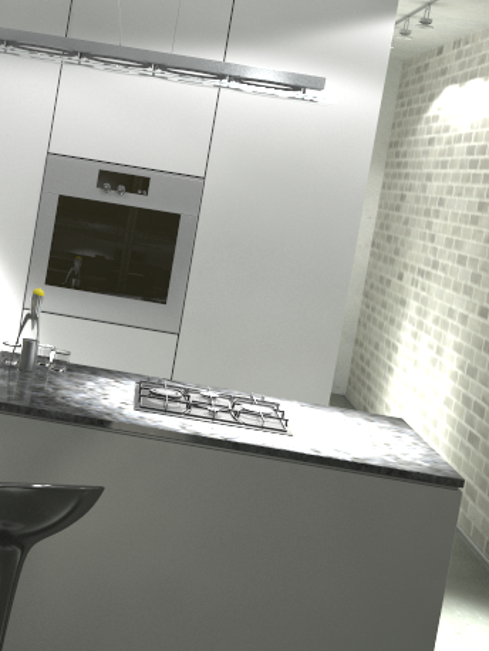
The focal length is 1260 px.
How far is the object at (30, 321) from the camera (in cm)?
429.2
